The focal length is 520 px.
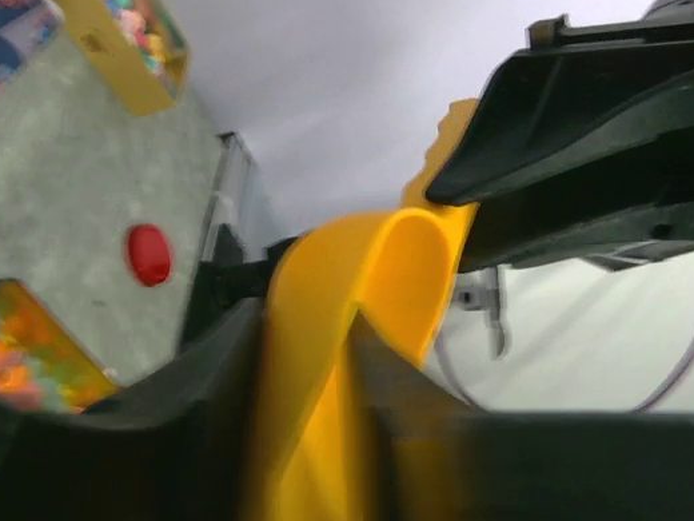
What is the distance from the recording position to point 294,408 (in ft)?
0.362

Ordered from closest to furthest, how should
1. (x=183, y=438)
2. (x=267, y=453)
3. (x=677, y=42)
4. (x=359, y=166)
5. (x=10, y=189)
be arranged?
(x=183, y=438), (x=267, y=453), (x=677, y=42), (x=10, y=189), (x=359, y=166)

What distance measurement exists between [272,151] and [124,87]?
35.0cm

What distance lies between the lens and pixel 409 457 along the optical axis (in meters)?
0.046

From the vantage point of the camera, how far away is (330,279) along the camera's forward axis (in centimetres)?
13.1

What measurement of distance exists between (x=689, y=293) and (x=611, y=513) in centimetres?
134.1

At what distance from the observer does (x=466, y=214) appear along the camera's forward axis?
0.183 metres

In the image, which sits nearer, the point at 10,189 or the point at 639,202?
the point at 639,202

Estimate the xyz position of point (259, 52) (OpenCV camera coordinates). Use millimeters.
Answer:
(-123, -292, 722)

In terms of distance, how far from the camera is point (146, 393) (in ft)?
0.260

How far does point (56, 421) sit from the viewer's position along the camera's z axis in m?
0.040

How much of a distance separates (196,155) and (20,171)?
1.018ft

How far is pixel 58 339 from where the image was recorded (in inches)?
13.25

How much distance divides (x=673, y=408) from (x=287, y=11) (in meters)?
1.433

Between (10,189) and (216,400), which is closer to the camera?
(216,400)

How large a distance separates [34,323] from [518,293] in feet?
3.354

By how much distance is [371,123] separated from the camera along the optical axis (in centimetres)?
81.8

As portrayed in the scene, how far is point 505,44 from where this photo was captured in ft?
2.382

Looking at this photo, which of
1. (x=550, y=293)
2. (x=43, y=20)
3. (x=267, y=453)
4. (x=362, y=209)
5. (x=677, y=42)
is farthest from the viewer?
(x=550, y=293)

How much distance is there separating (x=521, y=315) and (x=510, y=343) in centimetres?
9.2

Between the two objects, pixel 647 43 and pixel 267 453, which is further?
pixel 647 43

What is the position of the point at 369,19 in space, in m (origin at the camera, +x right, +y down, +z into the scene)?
(0.029, -0.323, 0.692)

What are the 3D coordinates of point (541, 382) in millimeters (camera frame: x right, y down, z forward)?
(502, 316, 1380)
